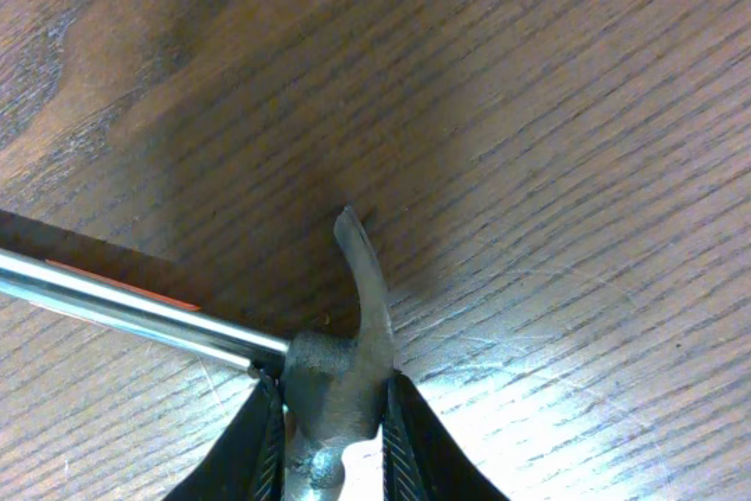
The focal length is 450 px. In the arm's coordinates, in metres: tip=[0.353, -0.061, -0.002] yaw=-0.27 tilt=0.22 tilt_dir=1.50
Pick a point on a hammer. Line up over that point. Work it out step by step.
Hammer: at (372, 334)
Going straight down, the gripper lands at: (327, 414)
Offset right in the image ~ 0.009 m
Offset up in the image ~ 0.017 m
Image right, in the arm's axes = (cos(yaw), sin(yaw)) = (cos(-0.27), sin(-0.27)) = (0.964, -0.267)
Image up, in the arm's axes = (-sin(yaw), cos(yaw)) = (0.267, 0.964)
Move = offset right * image right + offset up * image up = 0.009 * (0.964, -0.267) + 0.017 * (0.267, 0.964) = (0.013, 0.014) m
Target = tip + move = (0.353, -0.061) + (0.013, 0.014) = (0.366, -0.047) m
Distance to move = sqrt(0.013**2 + 0.014**2) = 0.019 m
Already lined up (within 0.02 m)? 0.019 < 0.02, so yes
